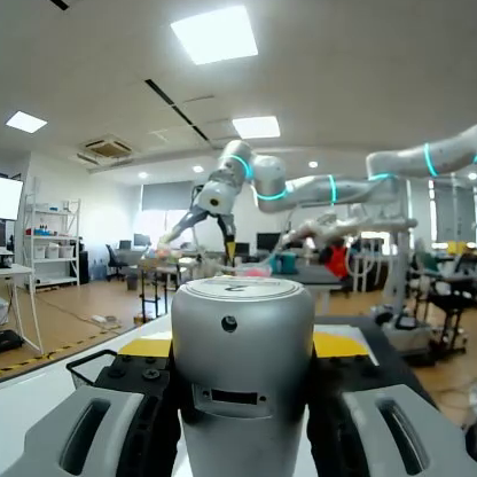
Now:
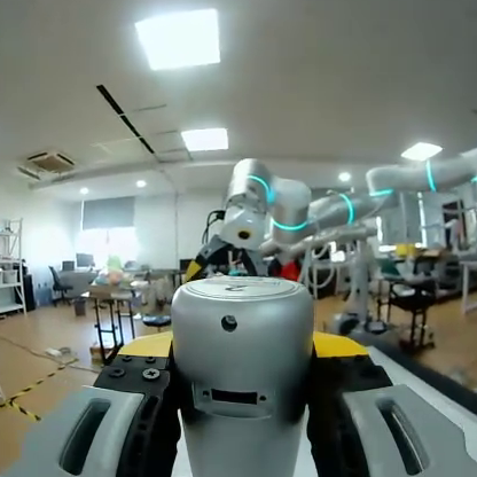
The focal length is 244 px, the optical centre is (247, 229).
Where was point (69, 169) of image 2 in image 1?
[126, 155]
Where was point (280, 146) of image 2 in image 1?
[331, 134]
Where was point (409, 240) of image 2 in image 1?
[461, 238]
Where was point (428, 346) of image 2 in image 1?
[458, 351]
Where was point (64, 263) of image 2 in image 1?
[121, 242]
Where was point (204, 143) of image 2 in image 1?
[256, 131]
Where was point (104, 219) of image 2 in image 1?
[163, 202]
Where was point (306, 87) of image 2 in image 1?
[348, 75]
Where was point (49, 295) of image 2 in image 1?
[104, 271]
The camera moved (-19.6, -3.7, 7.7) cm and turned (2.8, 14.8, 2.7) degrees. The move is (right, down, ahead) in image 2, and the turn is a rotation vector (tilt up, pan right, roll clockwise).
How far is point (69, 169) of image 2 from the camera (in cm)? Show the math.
In image 1: (126, 155)
Lens distortion: too large to triangulate
Estimated depth ≈ 333.2 cm
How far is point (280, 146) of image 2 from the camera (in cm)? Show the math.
In image 1: (331, 134)
Lens distortion: too large to triangulate
Estimated depth ≈ 354.2 cm
